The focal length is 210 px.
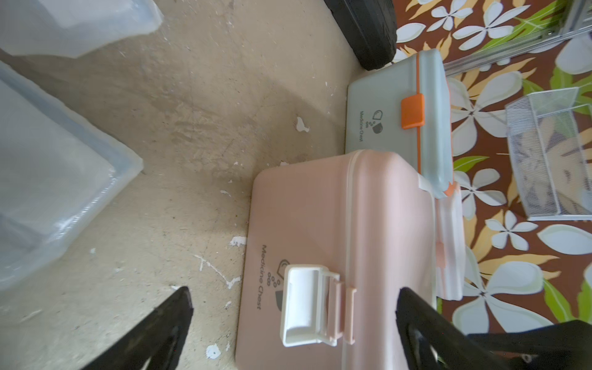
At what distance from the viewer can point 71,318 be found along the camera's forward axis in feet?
0.437

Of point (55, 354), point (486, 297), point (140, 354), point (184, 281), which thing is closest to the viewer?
point (140, 354)

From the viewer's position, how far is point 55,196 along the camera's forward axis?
0.418 feet

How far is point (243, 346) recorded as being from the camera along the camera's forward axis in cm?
20.8

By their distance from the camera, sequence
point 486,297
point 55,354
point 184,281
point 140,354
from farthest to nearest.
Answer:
point 486,297 > point 184,281 > point 55,354 > point 140,354

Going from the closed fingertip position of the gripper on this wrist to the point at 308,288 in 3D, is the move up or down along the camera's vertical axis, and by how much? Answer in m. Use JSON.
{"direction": "down", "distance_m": 0.018}

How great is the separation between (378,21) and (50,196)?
49.9cm

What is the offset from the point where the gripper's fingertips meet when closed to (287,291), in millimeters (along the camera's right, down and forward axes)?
(-5, 16, 41)

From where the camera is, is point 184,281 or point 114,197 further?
point 184,281

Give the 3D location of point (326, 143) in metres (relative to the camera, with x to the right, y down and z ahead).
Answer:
(0.055, -0.063, 0.360)

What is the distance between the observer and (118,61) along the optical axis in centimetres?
15.7

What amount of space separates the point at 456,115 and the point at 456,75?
0.135 meters

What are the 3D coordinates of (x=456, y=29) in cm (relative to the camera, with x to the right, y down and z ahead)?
(45.1, -39.9, 57.6)

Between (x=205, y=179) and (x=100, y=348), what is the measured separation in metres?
0.133

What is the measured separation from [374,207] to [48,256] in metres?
0.207

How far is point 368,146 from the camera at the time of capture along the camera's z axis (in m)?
0.368

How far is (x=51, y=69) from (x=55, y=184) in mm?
69

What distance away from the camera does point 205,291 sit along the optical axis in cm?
19.7

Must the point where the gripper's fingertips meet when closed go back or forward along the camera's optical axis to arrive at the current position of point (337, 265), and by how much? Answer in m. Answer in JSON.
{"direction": "forward", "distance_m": 0.053}

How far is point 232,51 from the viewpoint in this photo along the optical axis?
0.756 feet

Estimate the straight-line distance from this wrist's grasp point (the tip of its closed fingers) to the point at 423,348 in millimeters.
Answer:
54

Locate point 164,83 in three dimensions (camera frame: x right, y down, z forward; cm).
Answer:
(-11.2, -8.0, 17.9)

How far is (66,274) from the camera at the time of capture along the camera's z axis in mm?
132

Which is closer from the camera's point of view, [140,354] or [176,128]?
[140,354]

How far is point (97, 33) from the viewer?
5.81 inches

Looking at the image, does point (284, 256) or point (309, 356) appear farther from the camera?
point (284, 256)

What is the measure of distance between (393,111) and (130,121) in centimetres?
35.2
